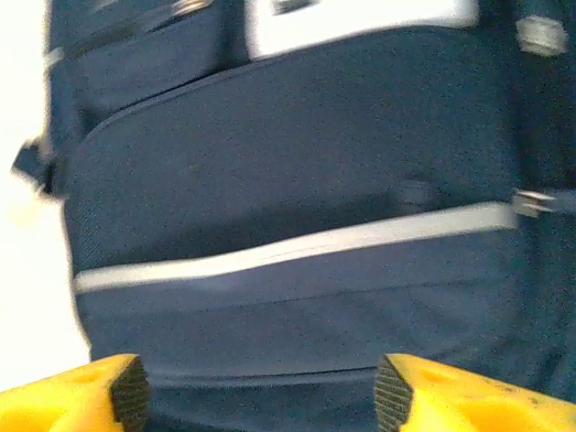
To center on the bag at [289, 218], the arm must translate right.
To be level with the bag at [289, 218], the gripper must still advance 11.1 cm.
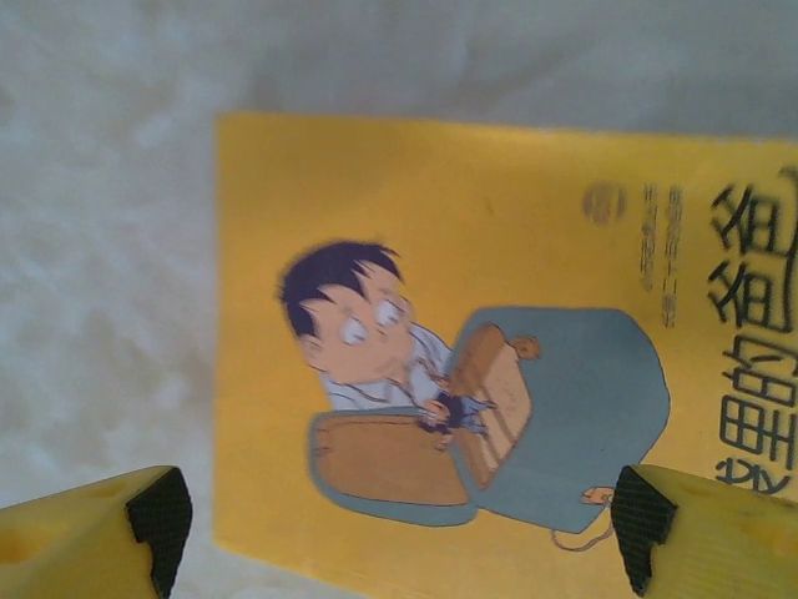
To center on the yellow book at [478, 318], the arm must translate right.
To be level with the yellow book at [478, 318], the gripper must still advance 4.5 cm.
